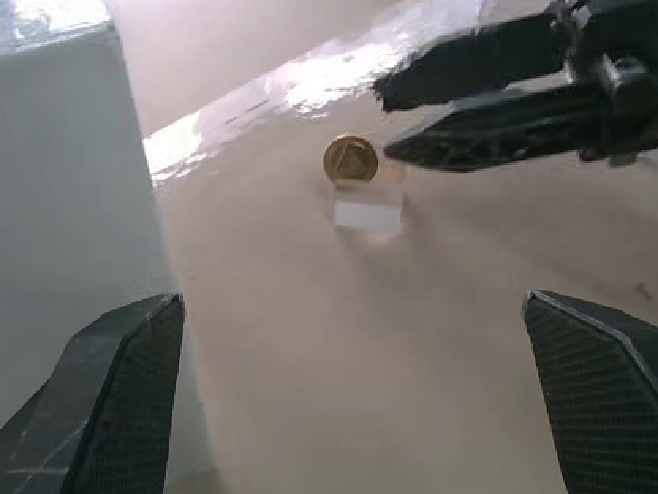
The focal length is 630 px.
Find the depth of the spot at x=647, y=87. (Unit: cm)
Somewhere near 20 centimeters.
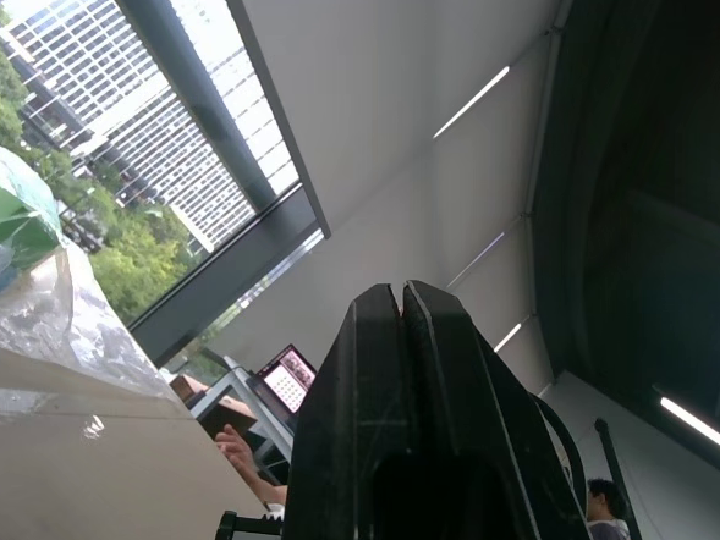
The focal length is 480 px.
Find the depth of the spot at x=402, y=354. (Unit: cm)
Somewhere near 7 centimeters.
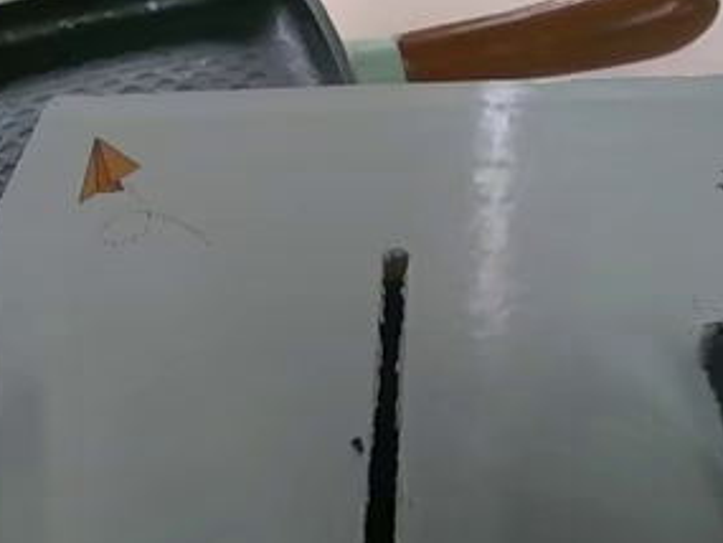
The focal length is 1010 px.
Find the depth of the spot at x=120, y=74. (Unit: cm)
Somewhere near 33 centimeters.
